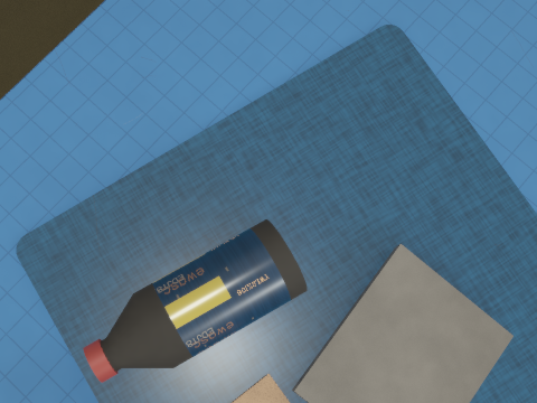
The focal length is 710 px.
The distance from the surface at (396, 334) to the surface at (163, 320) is 0.19 metres.
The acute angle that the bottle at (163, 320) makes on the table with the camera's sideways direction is 30 degrees.
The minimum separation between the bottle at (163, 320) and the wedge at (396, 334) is 0.04 metres.
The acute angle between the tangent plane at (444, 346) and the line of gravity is 79 degrees.
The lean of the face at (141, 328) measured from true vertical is 60 degrees.
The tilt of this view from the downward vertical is 14 degrees.
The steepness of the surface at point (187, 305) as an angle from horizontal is 2 degrees.
